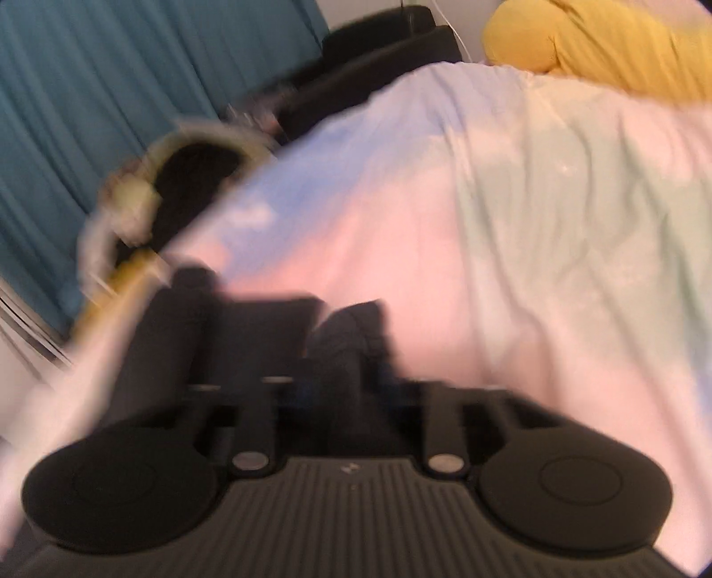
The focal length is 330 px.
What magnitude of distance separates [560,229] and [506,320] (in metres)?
0.077

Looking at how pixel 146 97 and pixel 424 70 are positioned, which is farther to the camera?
pixel 146 97

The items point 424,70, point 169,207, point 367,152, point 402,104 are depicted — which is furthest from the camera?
point 169,207

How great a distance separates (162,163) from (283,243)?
30.87 inches

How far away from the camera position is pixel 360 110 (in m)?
0.398

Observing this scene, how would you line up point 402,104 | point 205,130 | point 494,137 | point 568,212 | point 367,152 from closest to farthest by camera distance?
point 568,212, point 494,137, point 367,152, point 402,104, point 205,130

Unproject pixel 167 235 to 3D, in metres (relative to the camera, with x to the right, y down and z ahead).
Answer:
(-0.461, -0.131, 0.739)

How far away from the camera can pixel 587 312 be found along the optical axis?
0.140m

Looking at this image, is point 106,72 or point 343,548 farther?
point 106,72

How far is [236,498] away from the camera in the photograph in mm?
47

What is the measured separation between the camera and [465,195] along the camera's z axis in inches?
8.66

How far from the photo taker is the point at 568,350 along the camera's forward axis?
13.3cm

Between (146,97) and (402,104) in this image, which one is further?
(146,97)

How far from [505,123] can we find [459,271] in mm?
187

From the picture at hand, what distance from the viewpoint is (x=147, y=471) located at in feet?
0.156

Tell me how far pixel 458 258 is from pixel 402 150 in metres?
0.148

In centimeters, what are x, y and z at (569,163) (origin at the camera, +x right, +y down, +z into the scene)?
(17.1, -9.7, 20.4)

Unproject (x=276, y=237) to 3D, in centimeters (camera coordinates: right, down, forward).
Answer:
(-6.3, -4.3, 27.7)

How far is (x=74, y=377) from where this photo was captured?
10.88 inches

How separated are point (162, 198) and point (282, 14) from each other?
1.063m

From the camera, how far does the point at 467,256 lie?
18.9cm

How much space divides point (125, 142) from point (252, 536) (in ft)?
4.546

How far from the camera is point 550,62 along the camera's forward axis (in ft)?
1.196
